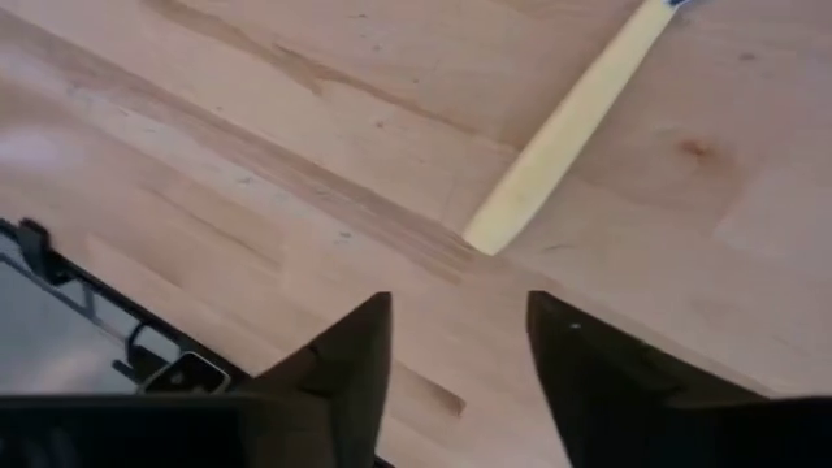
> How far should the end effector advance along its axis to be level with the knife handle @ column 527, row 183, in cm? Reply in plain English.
Along the tool axis, the knife handle @ column 527, row 183 sits beyond the tool tip by 7.0 centimetres.
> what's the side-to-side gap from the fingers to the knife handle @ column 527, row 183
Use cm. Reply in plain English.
With respect to the gripper tips, the lateral displacement of the knife handle @ column 527, row 183 is 3.3 centimetres to the right.
